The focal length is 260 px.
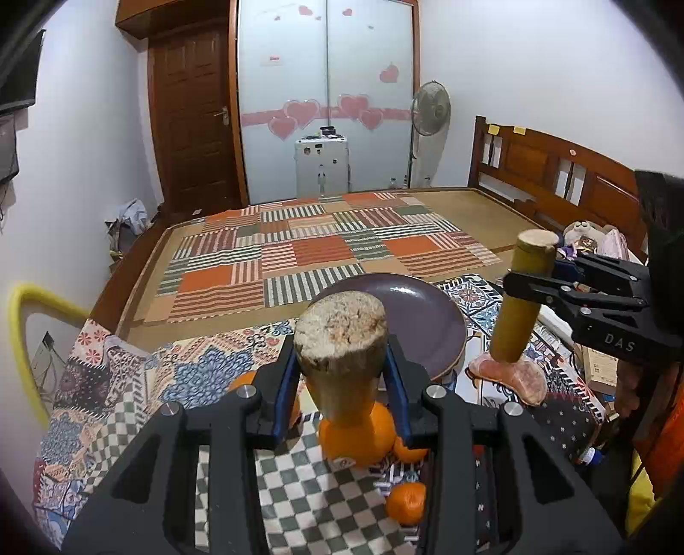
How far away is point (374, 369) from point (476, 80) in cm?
199.1

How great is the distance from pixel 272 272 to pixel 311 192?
46.02 inches

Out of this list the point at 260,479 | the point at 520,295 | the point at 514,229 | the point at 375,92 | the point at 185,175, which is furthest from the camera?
the point at 185,175

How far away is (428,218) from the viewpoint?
43.81 inches

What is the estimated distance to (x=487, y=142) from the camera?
136.4 cm

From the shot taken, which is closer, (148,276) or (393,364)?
(393,364)

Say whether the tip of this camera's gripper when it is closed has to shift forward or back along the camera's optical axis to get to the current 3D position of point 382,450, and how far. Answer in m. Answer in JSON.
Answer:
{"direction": "forward", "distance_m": 0.037}

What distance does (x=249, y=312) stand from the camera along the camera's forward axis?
630 mm

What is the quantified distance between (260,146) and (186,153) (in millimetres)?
969

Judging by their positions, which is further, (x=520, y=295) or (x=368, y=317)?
(x=520, y=295)

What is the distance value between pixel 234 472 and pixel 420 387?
6.5cm

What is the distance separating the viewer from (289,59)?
1.47m

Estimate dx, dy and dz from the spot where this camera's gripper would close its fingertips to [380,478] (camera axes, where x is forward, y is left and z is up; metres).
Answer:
(0.043, -0.032, -0.140)

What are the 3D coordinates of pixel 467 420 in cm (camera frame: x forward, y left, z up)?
(6.2, -3.7, -4.3)

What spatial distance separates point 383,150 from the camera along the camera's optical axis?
2.10 metres

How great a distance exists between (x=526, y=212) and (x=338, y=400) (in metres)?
1.59

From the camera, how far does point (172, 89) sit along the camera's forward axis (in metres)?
1.65

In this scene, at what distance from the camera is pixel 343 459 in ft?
0.53

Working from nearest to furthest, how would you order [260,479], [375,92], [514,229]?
1. [260,479]
2. [514,229]
3. [375,92]

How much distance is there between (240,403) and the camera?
0.232ft

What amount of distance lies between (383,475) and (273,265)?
2.320 ft

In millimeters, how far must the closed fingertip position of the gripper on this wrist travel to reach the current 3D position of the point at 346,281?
247

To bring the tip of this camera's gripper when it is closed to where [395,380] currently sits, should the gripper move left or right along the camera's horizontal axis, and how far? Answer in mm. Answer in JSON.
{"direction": "right", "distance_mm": 19}

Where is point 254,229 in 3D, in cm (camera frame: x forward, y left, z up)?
(102.9, 36.6, 18.8)

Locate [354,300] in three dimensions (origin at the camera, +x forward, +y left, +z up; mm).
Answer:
(104, -5, -10)

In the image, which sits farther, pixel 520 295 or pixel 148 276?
pixel 148 276

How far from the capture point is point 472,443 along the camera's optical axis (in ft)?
0.18
